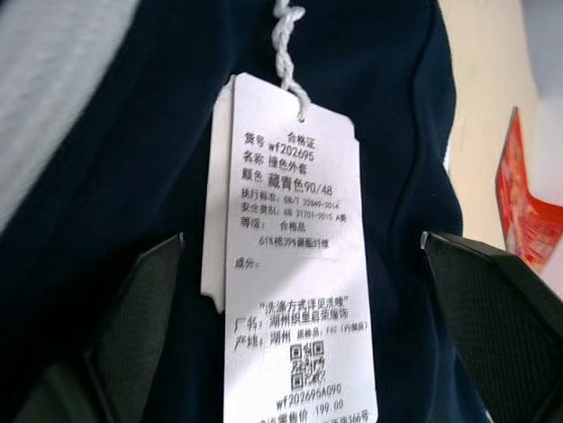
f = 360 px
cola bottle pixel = no cola bottle in this image
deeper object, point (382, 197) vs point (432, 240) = point (382, 197)
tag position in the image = (298, 294)
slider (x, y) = not in view
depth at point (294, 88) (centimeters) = 11.0
